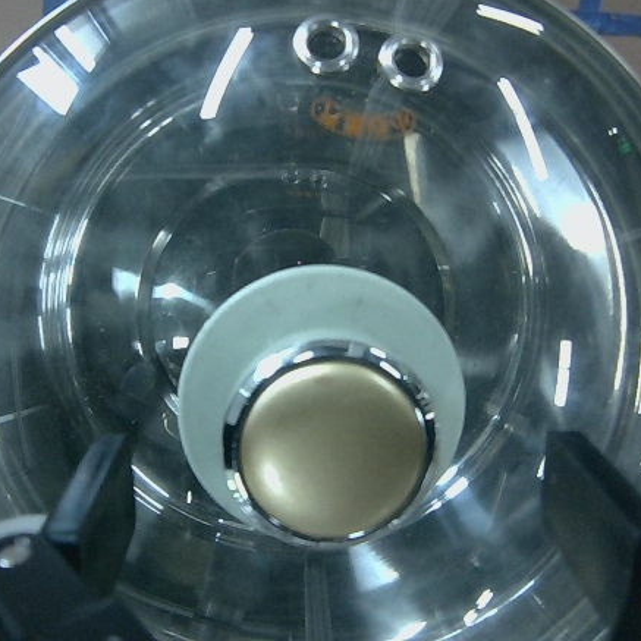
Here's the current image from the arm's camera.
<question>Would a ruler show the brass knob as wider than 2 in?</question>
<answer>No.</answer>
